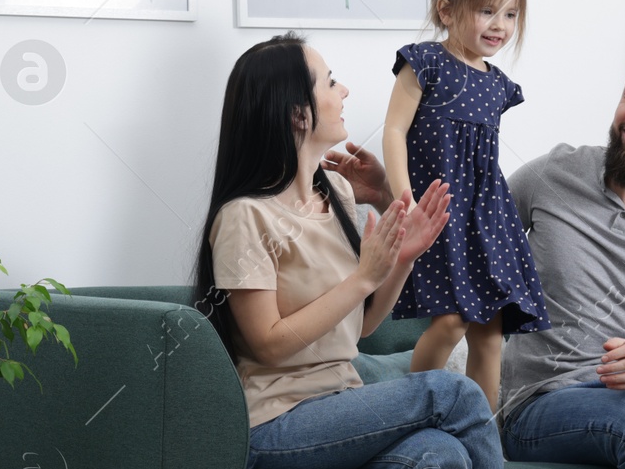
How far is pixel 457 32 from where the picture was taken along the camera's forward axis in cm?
289

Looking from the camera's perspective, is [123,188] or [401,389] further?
[123,188]

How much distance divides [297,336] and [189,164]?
0.82 m

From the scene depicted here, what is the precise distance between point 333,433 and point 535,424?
18.6 inches

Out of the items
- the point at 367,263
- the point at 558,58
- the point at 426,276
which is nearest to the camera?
the point at 367,263

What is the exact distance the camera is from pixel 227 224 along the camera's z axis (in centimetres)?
237

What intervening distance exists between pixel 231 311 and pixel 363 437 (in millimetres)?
305

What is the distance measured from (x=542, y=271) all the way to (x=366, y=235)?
0.62 meters

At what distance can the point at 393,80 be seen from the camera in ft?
10.9

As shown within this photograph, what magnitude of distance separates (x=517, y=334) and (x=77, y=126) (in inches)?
38.4

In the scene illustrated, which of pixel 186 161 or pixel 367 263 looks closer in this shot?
pixel 367 263

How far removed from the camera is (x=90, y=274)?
2935 mm

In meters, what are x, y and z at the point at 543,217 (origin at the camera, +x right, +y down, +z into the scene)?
(0.45, -0.03, 2.85)

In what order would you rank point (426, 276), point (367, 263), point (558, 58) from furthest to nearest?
1. point (558, 58)
2. point (426, 276)
3. point (367, 263)

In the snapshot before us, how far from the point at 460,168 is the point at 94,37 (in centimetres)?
80

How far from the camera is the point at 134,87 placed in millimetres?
2990

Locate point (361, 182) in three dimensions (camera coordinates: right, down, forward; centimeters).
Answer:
(10, -10, 292)

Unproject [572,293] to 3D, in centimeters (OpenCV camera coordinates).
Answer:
(49, 11, 277)

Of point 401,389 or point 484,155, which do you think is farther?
point 484,155

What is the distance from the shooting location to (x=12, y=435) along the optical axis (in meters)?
2.51

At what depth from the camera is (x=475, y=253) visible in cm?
274

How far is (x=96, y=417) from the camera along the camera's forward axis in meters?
2.30

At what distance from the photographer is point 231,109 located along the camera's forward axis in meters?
2.51
